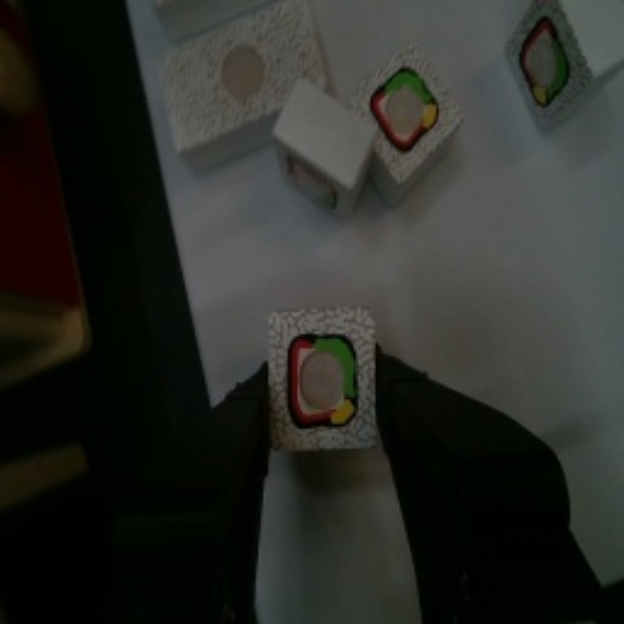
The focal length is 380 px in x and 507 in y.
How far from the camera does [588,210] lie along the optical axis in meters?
0.182

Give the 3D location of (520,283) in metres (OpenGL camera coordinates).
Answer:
(0.099, 0.011, -0.181)

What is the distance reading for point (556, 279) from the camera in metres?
0.181

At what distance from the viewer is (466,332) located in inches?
7.08

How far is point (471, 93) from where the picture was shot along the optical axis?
18.7 centimetres

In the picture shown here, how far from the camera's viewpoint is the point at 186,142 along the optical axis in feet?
0.549

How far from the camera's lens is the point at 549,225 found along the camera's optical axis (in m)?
0.182

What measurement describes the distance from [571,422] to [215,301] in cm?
17.3

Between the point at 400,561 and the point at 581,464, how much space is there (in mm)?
90

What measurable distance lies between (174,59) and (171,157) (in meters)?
0.033

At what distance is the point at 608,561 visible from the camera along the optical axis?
171mm

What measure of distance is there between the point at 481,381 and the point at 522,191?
2.84 inches

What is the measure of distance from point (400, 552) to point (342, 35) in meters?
0.189

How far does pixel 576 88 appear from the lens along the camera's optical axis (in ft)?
0.524

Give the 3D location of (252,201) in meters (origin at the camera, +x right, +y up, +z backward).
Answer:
(-0.030, 0.042, -0.186)

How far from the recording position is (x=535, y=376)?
0.584 ft

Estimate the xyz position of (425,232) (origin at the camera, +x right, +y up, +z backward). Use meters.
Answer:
(0.054, 0.030, -0.183)

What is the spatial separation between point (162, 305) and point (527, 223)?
179 millimetres
